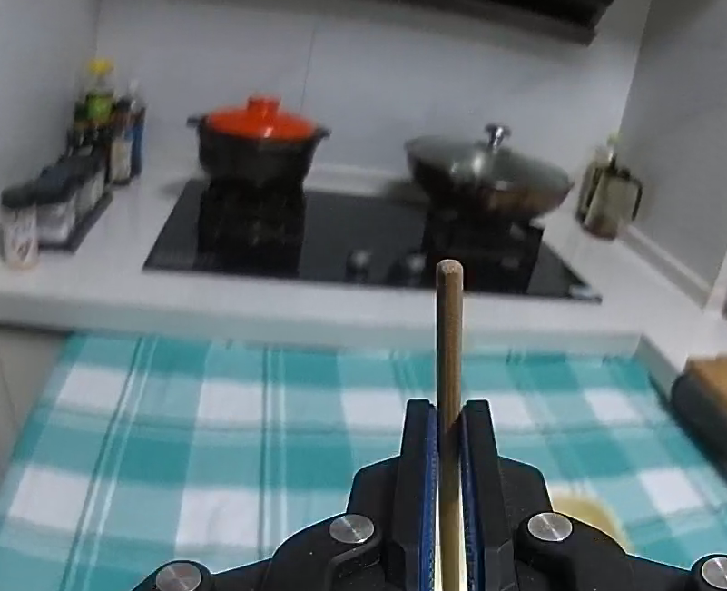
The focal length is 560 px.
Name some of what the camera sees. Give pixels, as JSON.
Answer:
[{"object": "light wooden chopstick", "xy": [449, 329]}]

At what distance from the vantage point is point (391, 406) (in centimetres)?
68.5

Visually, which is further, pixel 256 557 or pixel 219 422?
pixel 219 422

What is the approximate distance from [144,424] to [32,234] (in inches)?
13.64

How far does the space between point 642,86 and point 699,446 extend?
2.965 ft

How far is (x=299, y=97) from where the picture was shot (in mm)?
1161

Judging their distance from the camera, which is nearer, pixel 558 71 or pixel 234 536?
pixel 234 536

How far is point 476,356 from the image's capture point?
0.80 metres

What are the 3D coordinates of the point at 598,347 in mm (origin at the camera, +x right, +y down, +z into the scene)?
(369, 85, 831)

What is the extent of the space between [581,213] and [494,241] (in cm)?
44.8

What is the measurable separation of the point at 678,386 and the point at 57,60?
3.821ft

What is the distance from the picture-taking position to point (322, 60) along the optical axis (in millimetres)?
1127

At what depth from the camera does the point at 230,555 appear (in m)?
0.46

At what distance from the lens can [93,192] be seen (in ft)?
2.98

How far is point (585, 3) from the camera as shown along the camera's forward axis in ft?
3.24

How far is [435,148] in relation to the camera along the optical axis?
1007mm

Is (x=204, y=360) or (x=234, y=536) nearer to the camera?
(x=234, y=536)

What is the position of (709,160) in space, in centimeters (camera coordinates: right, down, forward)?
(68.7, -27.2, 94.8)
